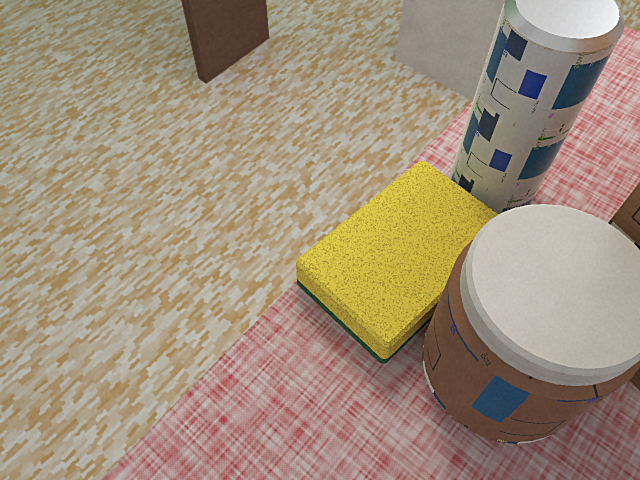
estimated depth of the can @ x=532, y=94 (centimeters): 26
the sponge @ x=393, y=258 camera distance (centimeters): 31
closest to lens, the jar @ x=535, y=323 or the spot at x=495, y=195: jar @ x=535, y=323
d(the can @ x=532, y=94, the spot at x=443, y=221) (centimeters): 9
depth of the spot at x=488, y=118 (centimeters): 29
larger camera distance the spot at x=445, y=472 or the spot at x=579, y=137: spot at x=579, y=137
the spot at x=443, y=221 z distance from camera (centimeters): 32
camera range to the spot at x=627, y=406 (centimeters): 29
